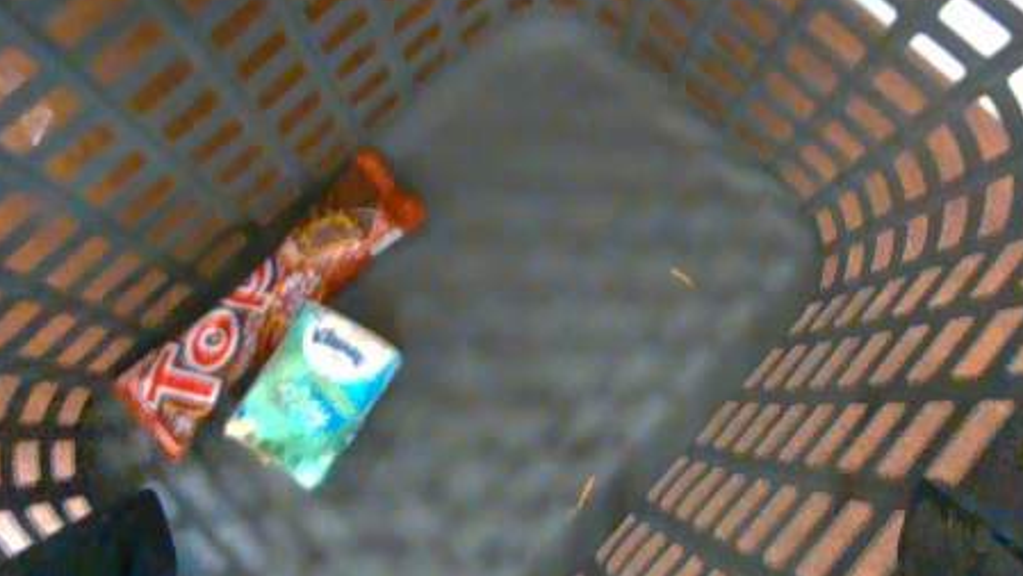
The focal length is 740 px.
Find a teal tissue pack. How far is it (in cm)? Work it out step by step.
Pixel: (317, 395)
Edges: (268, 463), (359, 324)
Size in pixels = sqrt((359 - 268)^2 + (463 - 324)^2) = 166 px
Actual size ≈ 7.6 cm
Distance = focal length * actual size / size in pixels = 740 * 7.6 / 166 = 33.9 cm
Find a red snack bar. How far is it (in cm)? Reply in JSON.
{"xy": [267, 319], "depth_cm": 36.8}
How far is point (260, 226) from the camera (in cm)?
37.1
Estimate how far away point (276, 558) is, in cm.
35.7
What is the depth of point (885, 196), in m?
0.340
